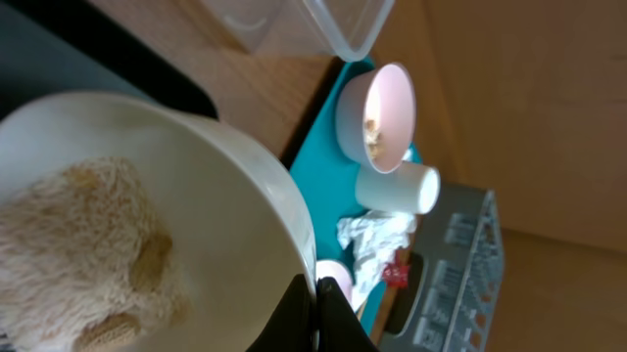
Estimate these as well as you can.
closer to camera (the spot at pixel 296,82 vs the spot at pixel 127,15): the spot at pixel 127,15
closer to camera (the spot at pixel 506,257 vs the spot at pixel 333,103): the spot at pixel 333,103
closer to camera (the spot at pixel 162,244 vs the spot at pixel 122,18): the spot at pixel 162,244
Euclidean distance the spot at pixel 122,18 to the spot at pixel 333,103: 21 cm
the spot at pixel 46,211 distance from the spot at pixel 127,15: 13 cm
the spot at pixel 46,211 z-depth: 10 cm
